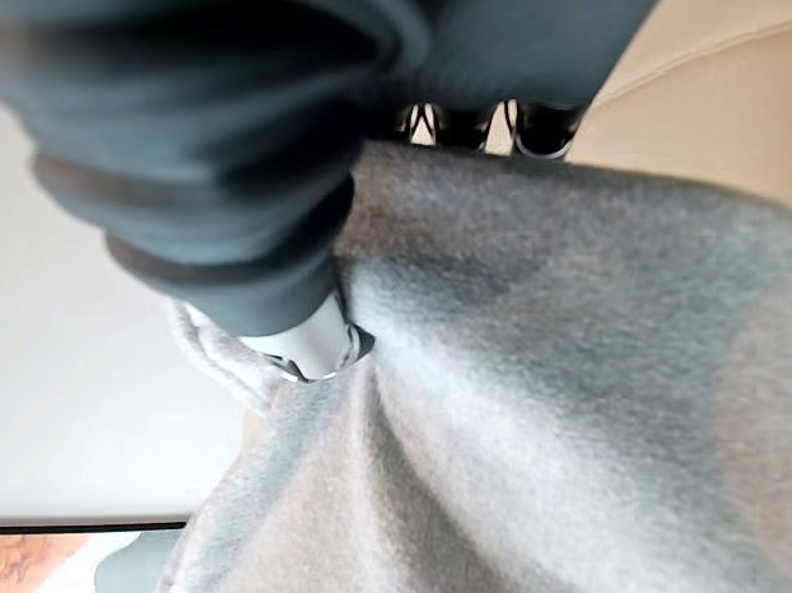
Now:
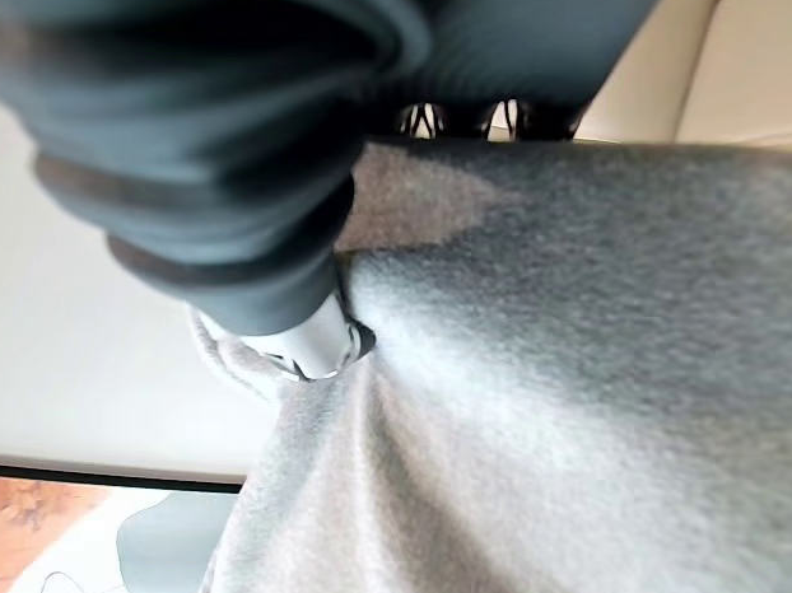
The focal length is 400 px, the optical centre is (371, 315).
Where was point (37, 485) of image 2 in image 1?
[22, 539]
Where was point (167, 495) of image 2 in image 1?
[140, 535]
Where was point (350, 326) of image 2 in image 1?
moved
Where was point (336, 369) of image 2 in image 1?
moved
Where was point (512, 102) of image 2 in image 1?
on the gripper
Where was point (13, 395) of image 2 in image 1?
[5, 459]
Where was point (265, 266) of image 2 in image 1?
on the gripper
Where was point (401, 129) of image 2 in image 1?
on the gripper
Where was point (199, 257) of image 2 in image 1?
on the gripper
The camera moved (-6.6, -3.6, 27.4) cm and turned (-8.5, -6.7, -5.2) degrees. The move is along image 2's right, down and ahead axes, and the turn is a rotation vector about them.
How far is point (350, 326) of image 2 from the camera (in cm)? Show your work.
In image 1: it moved, so can't triangulate
Estimated depth ~ 11.2 cm
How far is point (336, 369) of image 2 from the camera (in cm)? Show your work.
In image 1: it moved, so can't triangulate
Estimated depth ~ 11.3 cm
